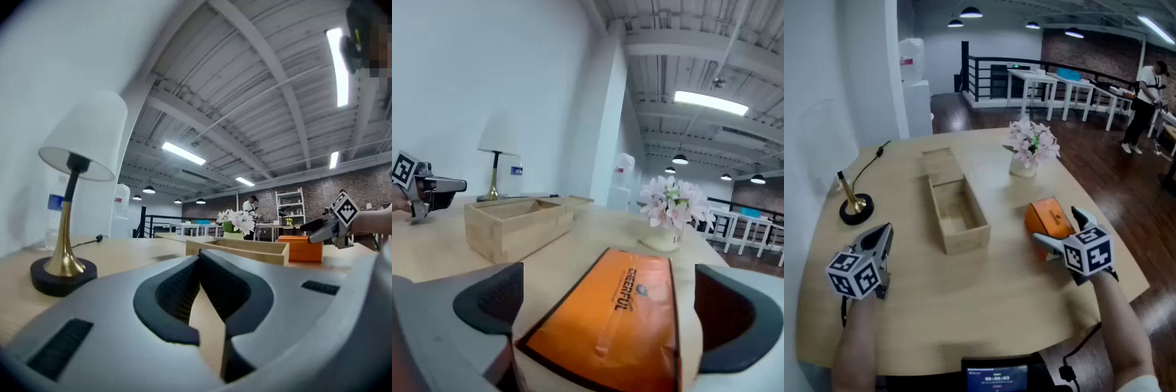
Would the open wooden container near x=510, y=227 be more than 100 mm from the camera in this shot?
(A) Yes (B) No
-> A
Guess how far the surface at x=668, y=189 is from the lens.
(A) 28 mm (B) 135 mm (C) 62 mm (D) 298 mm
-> D
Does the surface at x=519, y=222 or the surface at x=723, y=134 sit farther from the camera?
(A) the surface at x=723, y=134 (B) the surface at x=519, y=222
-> A
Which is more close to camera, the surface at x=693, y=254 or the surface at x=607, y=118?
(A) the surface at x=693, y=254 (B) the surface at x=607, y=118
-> A
